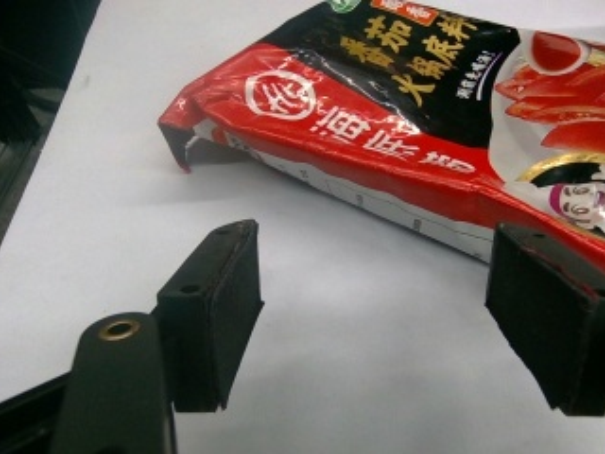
Length of the straight line joining the point at x=157, y=195 and the point at x=549, y=383?
A. 10 cm
B. 7 cm
C. 15 cm
C.
Length of the straight line joining the point at x=269, y=146 and the point at x=74, y=33?
A. 72 cm
B. 135 cm
B.
Length of the straight line joining the point at x=33, y=110 and the point at x=407, y=163?
A. 295 cm
B. 144 cm
C. 1238 cm
D. 604 cm
B.
